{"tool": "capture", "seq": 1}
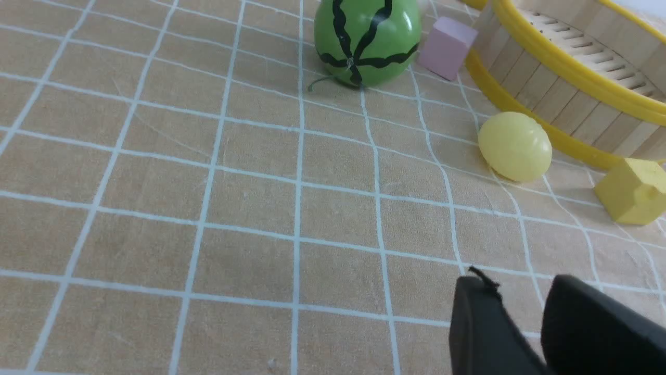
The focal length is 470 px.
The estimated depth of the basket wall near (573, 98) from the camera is 14.1 in.
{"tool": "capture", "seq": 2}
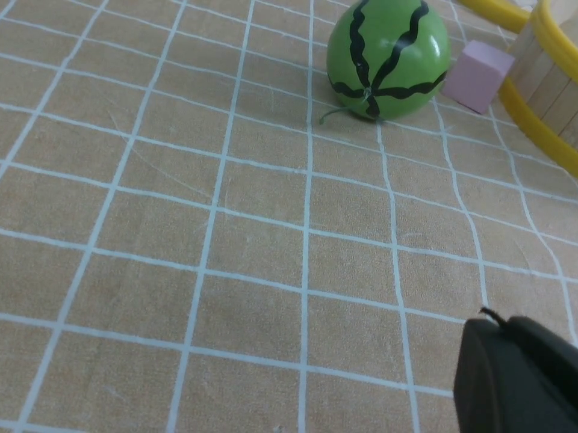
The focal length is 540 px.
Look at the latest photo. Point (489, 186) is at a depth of 13.4 in.
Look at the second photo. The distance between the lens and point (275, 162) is 11.7 in.
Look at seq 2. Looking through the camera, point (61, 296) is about 8.1 in away.
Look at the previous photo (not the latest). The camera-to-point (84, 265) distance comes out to 7.6 in.
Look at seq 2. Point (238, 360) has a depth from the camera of 8.2 in.
